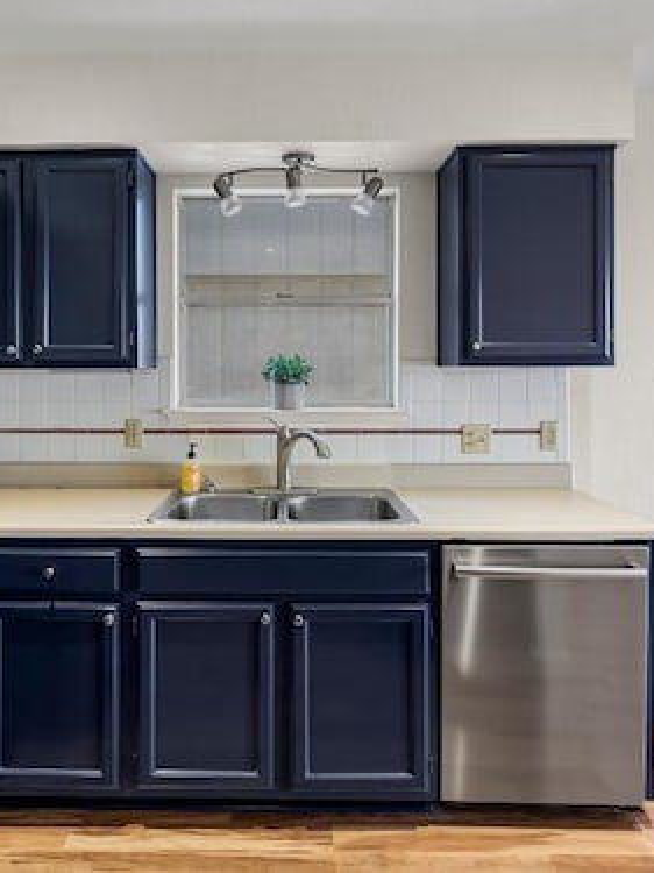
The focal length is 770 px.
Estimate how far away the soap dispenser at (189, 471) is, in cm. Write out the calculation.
Endpoints: (193, 441), (189, 494)
Real span ≈ 19.0 cm
Span in the image = √((193 - 189)² + (494 - 441)²) = 53 px
Distance from the camera = focal length · real span / span in the image = 770 · 19.0 / 53 = 276.0 cm
